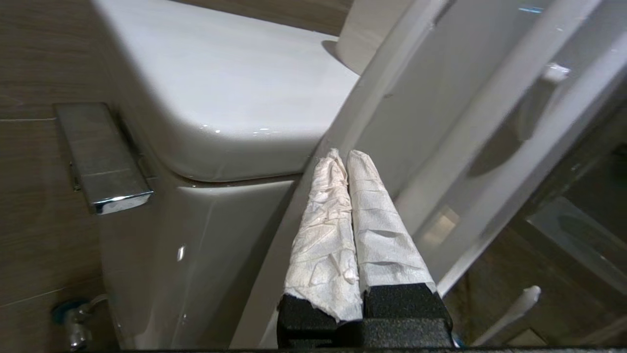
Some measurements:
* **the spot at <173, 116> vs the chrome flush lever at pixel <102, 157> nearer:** The spot at <173, 116>
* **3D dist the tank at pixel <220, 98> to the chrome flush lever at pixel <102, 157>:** 65 mm
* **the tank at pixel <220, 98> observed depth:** 153 mm
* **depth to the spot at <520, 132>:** 131 mm
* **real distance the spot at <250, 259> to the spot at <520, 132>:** 169 mm
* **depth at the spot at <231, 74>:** 178 mm
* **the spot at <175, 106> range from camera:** 135 mm
